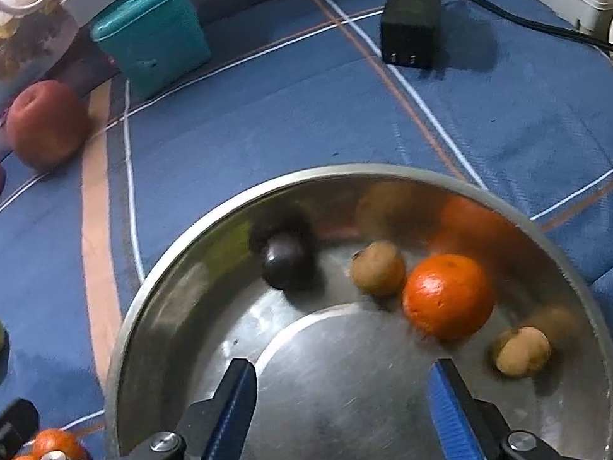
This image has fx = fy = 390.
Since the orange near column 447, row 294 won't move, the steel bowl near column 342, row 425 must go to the right in the image to meet it.
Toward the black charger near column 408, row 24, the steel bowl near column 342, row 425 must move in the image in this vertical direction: up.
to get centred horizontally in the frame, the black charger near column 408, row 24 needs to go left.
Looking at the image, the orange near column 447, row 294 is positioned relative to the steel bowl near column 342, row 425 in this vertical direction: up.
